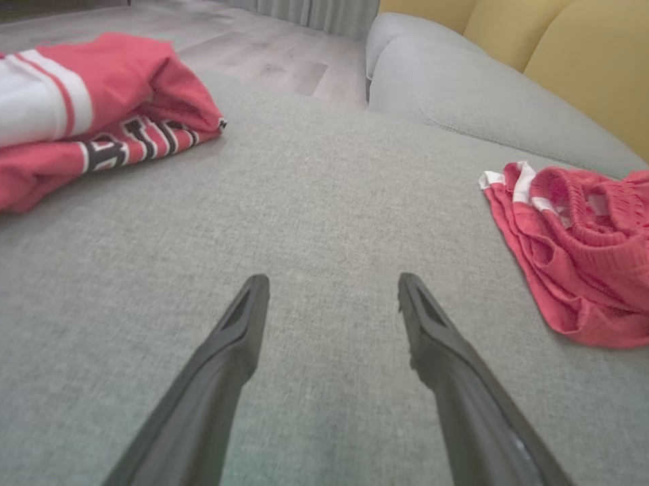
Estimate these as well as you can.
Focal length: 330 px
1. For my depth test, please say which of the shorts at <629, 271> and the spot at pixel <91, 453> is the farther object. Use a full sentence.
Of the two, the shorts at <629, 271> and the spot at pixel <91, 453>, the farther is the shorts at <629, 271>.
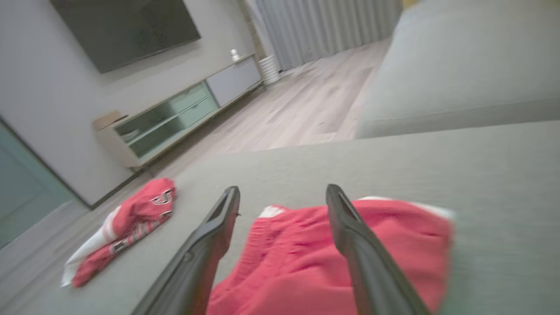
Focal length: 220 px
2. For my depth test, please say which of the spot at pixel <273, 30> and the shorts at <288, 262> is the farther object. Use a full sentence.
Of the two, the spot at pixel <273, 30> and the shorts at <288, 262>, the farther is the spot at pixel <273, 30>.
